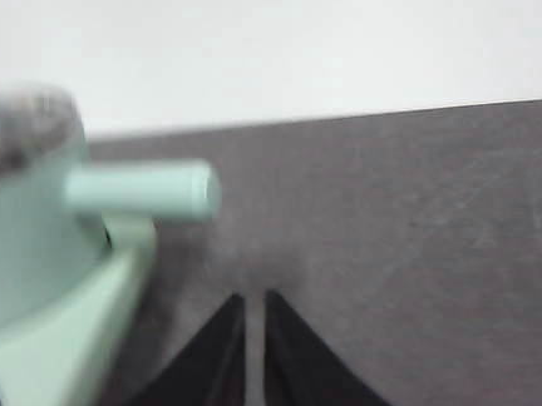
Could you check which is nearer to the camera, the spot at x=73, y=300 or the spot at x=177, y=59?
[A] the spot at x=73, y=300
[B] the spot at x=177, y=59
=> A
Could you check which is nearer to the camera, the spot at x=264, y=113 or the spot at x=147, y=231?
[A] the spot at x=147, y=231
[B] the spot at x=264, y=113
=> A
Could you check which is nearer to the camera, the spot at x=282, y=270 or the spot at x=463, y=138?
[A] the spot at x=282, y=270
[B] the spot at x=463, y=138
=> A
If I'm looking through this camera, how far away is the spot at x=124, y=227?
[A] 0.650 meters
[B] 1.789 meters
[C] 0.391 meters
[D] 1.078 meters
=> C
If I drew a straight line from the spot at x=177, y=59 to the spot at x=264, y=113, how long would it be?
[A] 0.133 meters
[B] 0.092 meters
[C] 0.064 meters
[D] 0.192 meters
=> A
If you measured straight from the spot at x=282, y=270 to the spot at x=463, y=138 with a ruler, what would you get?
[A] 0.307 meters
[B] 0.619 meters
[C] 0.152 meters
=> A
